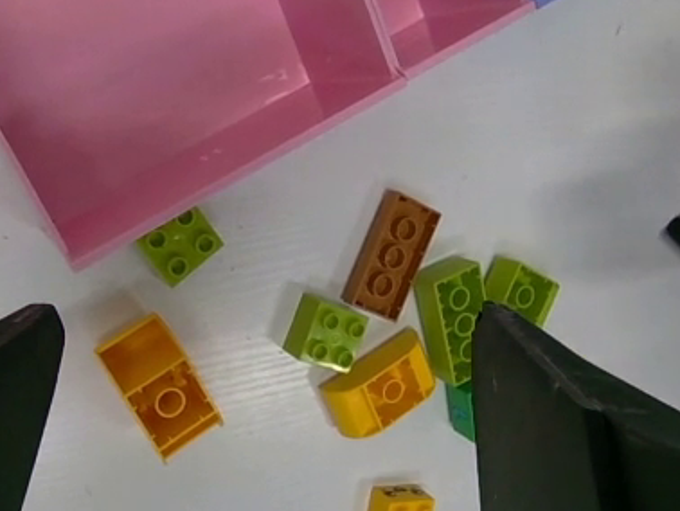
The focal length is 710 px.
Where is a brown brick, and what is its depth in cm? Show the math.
Location: (393, 254)
Endpoints: (367, 312), (413, 200)
Apparent size = sqrt((413 - 367)^2 + (312 - 200)^2) = 121 px
Real size ≈ 6.4 cm
Distance from the camera = focal length * real size / apparent size = 710 * 6.4 / 121 = 37.6 cm
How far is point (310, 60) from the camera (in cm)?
33.2
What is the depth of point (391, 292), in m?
0.38
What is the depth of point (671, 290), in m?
0.49
